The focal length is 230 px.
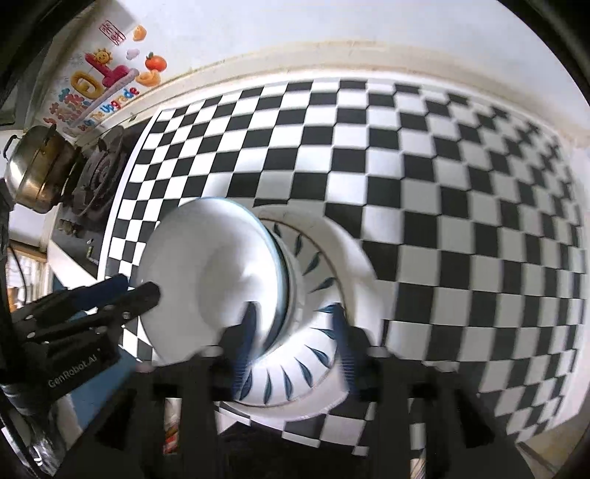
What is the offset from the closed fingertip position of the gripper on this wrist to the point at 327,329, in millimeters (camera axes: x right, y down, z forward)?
(26, 34, 63)

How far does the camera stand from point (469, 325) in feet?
0.612

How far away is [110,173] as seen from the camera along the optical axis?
0.364 metres

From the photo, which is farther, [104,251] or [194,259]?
[104,251]

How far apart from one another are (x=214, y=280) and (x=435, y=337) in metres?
0.222

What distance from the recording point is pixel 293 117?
28.9 centimetres

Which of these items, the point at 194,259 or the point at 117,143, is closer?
the point at 194,259

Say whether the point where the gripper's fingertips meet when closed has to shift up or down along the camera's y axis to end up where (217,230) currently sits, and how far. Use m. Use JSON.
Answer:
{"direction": "up", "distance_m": 0.051}

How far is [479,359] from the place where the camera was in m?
0.174

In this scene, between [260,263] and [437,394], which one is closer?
[437,394]

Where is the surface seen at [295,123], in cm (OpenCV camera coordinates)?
(-0.1, -17.7, 28.6)

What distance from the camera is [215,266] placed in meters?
0.170

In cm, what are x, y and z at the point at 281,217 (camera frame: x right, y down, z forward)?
(-1.5, -3.2, 21.7)

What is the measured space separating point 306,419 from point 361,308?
15.5 centimetres

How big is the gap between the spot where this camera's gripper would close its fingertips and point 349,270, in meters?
0.076

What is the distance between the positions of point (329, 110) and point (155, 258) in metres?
0.284

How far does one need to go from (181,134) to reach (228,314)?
0.363 m

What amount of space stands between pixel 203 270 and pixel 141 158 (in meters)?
0.386

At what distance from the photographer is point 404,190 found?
0.232 meters

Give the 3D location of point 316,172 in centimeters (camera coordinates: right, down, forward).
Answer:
(2.3, -9.4, 26.4)

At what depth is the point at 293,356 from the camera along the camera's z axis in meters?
0.198

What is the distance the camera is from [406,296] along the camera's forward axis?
8.40 inches

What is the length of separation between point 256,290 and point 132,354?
32.0 centimetres

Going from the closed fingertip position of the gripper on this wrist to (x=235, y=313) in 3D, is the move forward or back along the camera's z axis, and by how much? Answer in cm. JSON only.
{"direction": "forward", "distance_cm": 4.2}

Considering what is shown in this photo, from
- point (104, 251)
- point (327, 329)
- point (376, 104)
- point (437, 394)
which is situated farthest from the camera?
point (104, 251)

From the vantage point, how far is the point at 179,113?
0.374 meters

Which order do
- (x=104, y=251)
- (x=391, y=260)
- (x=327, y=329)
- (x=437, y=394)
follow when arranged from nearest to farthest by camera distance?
1. (x=437, y=394)
2. (x=327, y=329)
3. (x=391, y=260)
4. (x=104, y=251)
